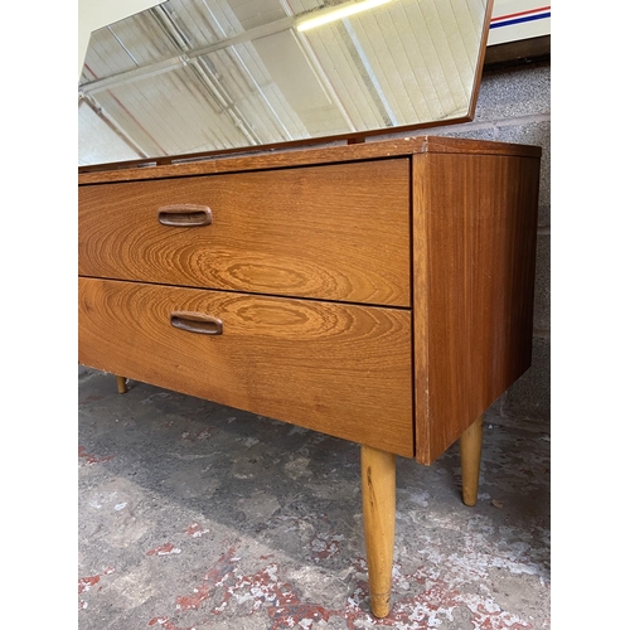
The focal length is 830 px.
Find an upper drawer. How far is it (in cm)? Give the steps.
Position in the image: (260, 231)
Edge pixels: (81, 231), (408, 233)
Apparent size = sqrt((408 - 81)^2 + (233 - 231)^2) = 327 px
Real size ≈ 49.7 cm
Depth = focal length * real size / apparent size = 830 * 49.7 / 327 = 126.1 cm
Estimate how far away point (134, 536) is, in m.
1.505
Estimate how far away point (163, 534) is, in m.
1.504
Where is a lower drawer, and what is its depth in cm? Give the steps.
Position in the image: (258, 354)
Edge pixels: (80, 314), (410, 389)
Apparent size = sqrt((410 - 80)^2 + (389 - 314)^2) = 338 px
Real size ≈ 53.6 cm
Depth = focal length * real size / apparent size = 830 * 53.6 / 338 = 131.6 cm
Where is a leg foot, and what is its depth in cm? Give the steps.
Position in the image: (378, 523)
Edge pixels: (377, 449), (381, 616)
Apparent size = sqrt((381 - 377)^2 + (616 - 449)^2) = 167 px
Real size ≈ 25.3 cm
Depth = focal length * real size / apparent size = 830 * 25.3 / 167 = 125.7 cm
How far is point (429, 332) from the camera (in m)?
1.141
